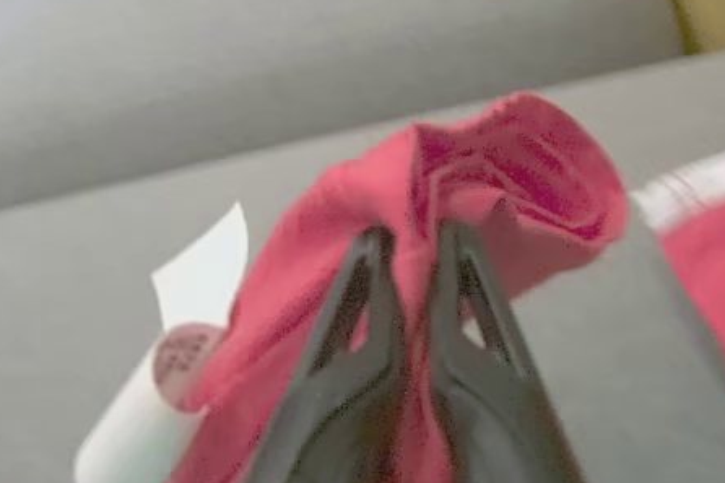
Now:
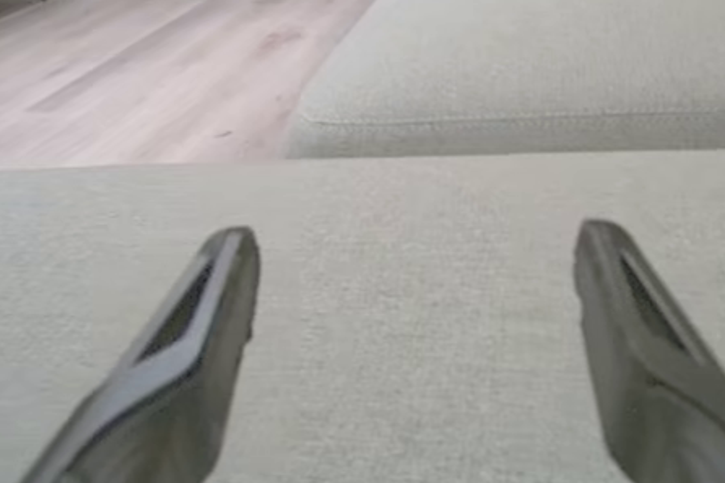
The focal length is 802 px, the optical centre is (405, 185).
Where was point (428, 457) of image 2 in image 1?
out of view
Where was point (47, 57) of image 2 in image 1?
out of view
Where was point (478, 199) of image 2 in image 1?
[22, 324]
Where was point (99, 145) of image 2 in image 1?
out of view
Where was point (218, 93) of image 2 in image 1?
out of view
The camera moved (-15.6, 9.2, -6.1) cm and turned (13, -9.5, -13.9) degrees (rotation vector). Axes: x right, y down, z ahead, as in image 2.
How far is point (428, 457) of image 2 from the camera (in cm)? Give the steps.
Match in image 1: out of view, so can't triangulate
Depth ≈ 24.0 cm
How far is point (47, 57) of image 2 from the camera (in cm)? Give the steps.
Match in image 1: out of view, so can't triangulate
Depth ≈ 227.9 cm
